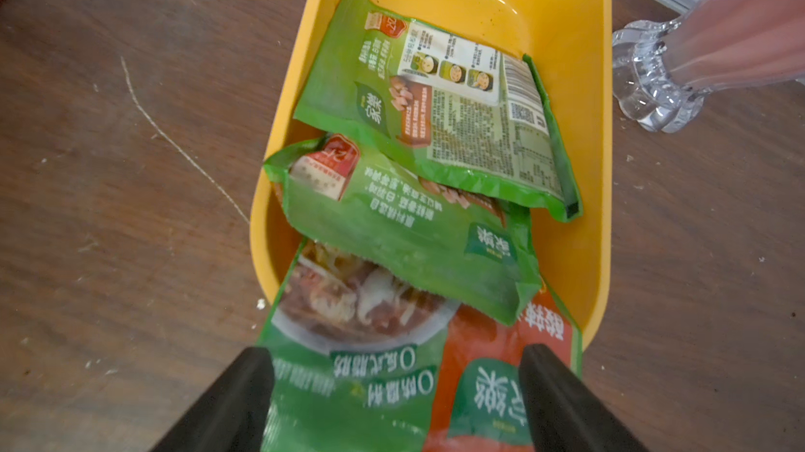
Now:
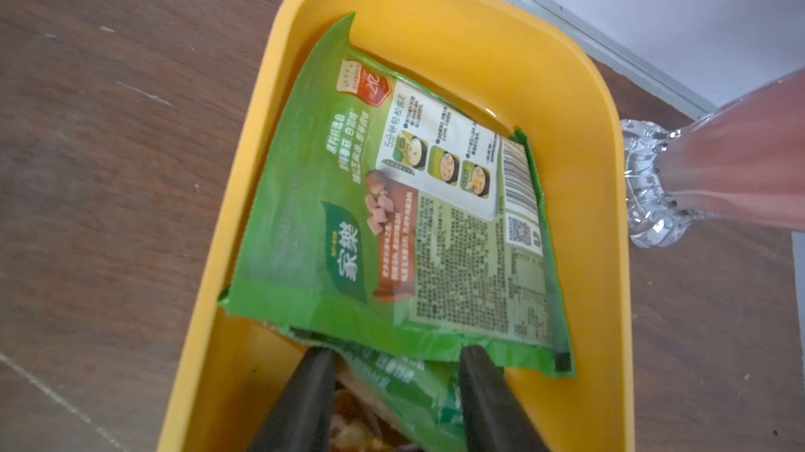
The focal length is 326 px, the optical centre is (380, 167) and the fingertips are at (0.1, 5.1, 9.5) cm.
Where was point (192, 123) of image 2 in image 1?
[275, 0]
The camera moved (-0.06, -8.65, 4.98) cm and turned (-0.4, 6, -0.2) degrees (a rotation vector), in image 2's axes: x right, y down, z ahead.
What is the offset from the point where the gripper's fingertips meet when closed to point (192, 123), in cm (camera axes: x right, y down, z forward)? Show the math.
Match in image 1: (275, 0)
Lens distortion: small, but non-square pixels can throw off triangulation
Depth: about 15.9 cm
Right of the camera = (x - centre x) * depth / focal length = (192 - 380) * 15.9 / 326 = -9.2 cm
Down from the camera = (y - centre y) * depth / focal length = (123 - 167) * 15.9 / 326 = -2.1 cm
From the fingertips = (right, down, depth) - fingertips = (-9.2, -2.1, 15.9) - (0.1, 5.1, 9.5) = (-9.3, -7.2, 6.4) cm
Between the fingers? no
